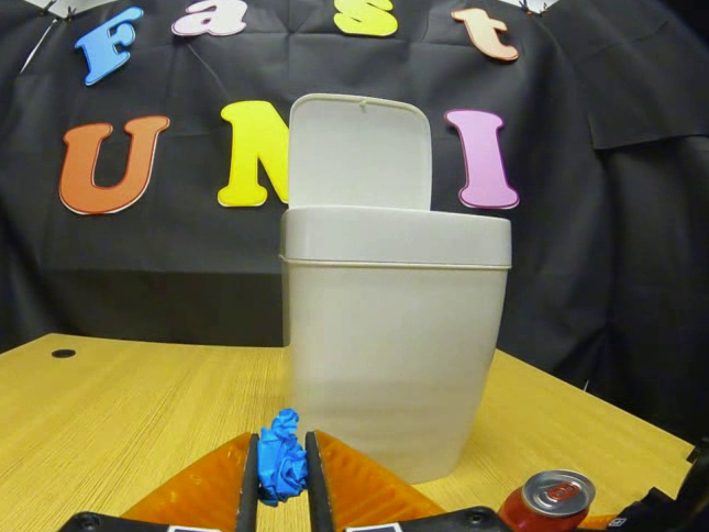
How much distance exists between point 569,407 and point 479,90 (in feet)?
2.820

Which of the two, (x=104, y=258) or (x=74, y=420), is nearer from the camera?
(x=74, y=420)

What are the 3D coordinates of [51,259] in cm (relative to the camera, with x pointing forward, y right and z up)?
(59.6, -69.9, 3.3)

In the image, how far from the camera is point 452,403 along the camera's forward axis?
0.272 metres

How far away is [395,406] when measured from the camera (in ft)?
0.845

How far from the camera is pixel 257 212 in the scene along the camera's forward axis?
725 millimetres

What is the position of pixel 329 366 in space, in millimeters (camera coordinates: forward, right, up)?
(245, -17, -82)

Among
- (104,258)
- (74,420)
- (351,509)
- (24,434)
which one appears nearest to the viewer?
(351,509)

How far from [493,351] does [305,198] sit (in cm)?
28.1

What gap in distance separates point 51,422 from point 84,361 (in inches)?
9.38

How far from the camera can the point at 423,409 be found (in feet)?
0.869

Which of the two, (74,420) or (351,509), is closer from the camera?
(351,509)

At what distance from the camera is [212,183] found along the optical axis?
71.0 cm

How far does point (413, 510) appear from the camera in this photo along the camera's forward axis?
78mm

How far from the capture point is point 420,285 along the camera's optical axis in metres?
0.247

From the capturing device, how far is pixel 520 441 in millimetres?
351

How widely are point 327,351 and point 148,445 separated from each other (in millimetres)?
254
